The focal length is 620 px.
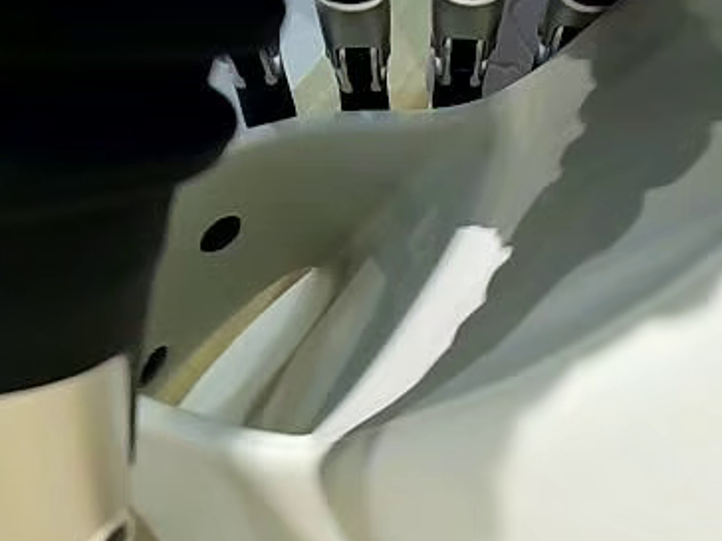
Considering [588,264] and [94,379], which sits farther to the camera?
[588,264]

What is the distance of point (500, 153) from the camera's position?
0.122m

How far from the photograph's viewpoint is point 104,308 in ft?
0.208

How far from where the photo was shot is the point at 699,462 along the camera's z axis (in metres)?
0.070

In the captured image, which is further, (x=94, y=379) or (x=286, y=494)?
(x=286, y=494)

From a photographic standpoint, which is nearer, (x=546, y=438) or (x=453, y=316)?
(x=546, y=438)

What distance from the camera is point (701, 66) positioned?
0.097 metres

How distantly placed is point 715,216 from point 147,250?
0.068 m

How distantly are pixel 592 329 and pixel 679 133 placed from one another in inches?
1.59

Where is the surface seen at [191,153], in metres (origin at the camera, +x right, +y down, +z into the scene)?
(-0.015, -0.011, 0.059)

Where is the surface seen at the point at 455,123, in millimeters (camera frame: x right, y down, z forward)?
(20, -31, 130)

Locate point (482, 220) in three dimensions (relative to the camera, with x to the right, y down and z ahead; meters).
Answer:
(0.023, -0.009, 0.117)

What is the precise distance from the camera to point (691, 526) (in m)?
0.072

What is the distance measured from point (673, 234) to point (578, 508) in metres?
0.038

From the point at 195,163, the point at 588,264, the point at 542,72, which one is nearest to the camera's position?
the point at 195,163

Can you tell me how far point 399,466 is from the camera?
90 millimetres

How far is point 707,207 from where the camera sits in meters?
0.080

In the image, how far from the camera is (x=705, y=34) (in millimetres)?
99

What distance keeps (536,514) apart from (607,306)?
29 mm

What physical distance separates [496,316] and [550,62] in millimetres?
55

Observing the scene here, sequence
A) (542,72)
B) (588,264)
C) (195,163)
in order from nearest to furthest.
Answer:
1. (195,163)
2. (588,264)
3. (542,72)

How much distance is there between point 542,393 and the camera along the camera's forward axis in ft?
0.255

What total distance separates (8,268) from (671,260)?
71 mm
